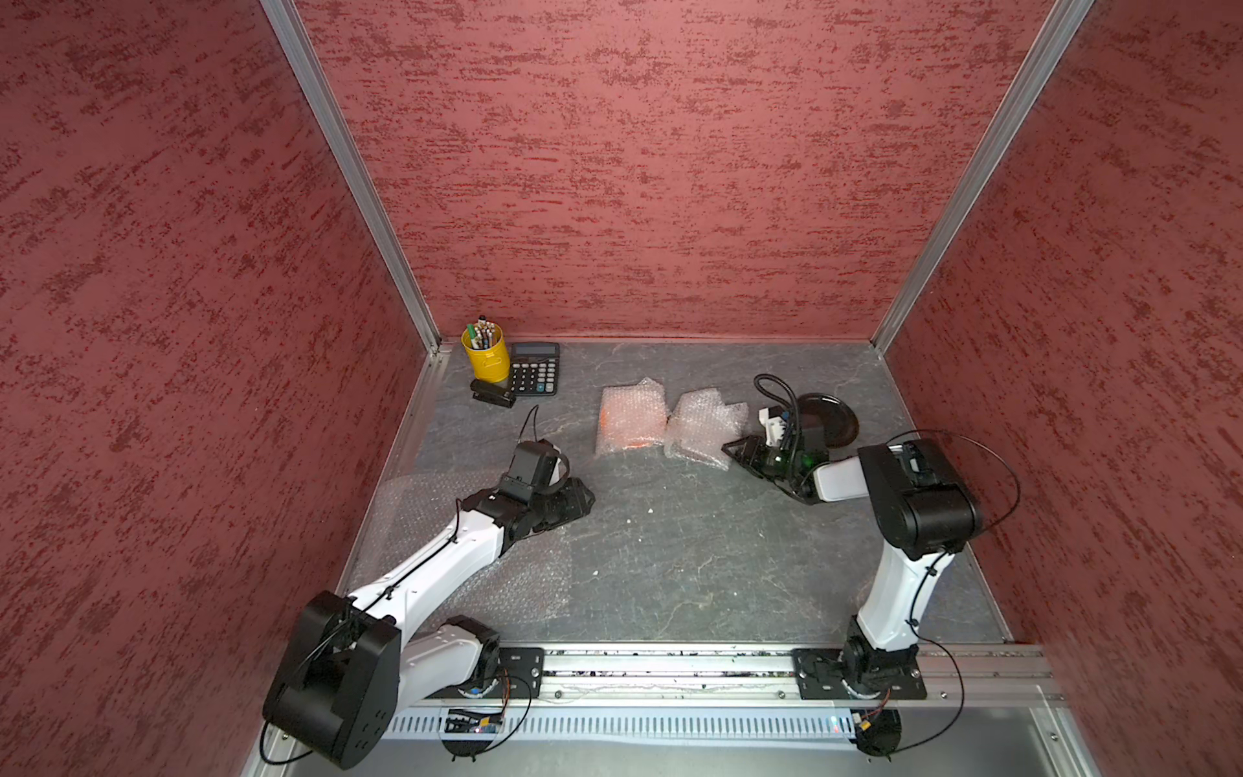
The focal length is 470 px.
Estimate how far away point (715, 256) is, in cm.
105.4
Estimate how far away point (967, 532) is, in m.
0.530
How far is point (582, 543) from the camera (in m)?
0.895
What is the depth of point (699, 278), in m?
1.105
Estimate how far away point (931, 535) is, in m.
0.523
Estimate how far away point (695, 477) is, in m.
0.990
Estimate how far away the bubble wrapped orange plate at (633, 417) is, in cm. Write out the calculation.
True span ≈ 15.1 cm
Edge pixels: (599, 417), (667, 417)
Span in pixels = 667 − 599 = 68 px
Distance from the camera = focal length × true span / span in pixels = 470 × 15.1 / 68 = 104.4 cm
